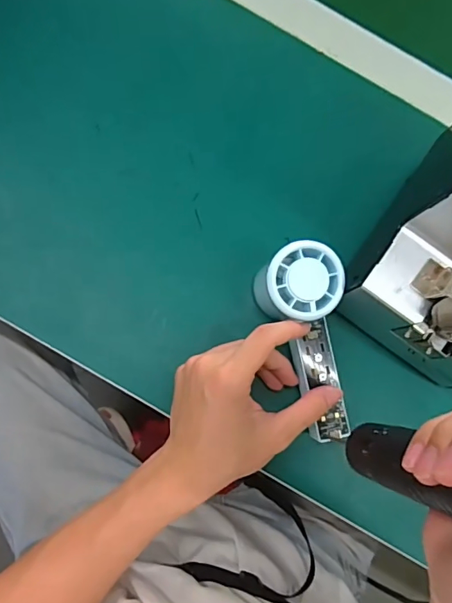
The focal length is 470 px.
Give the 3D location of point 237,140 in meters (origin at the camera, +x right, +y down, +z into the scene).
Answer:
(0.008, -0.140, 0.427)

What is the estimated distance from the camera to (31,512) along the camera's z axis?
1.661ft

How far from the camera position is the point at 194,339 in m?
0.392

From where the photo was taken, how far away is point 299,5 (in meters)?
0.448

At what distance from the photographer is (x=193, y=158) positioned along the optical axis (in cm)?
41.9

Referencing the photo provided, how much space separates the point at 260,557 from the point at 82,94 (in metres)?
0.471

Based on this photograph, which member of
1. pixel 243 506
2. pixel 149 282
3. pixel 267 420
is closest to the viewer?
pixel 267 420

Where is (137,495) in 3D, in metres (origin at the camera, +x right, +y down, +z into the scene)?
(-0.065, 0.144, 0.330)

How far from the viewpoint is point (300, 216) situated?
42.7 centimetres

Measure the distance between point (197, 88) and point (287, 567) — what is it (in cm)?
47.1

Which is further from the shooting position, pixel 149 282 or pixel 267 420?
pixel 149 282

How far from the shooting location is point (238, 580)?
1.412ft

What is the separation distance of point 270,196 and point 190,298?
11.6cm

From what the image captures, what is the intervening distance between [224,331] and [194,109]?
0.197 metres

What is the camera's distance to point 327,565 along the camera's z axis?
0.515 m

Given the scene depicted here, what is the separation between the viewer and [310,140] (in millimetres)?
438

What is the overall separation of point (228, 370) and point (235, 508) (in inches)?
10.86

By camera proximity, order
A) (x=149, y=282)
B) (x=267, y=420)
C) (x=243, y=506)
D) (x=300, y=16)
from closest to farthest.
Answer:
1. (x=267, y=420)
2. (x=149, y=282)
3. (x=300, y=16)
4. (x=243, y=506)

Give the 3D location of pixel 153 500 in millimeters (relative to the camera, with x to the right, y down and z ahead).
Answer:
(-53, 146, 328)

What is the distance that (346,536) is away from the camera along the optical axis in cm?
53.7

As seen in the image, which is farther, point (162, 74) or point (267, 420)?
point (162, 74)

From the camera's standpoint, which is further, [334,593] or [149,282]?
[334,593]

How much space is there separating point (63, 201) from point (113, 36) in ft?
0.511
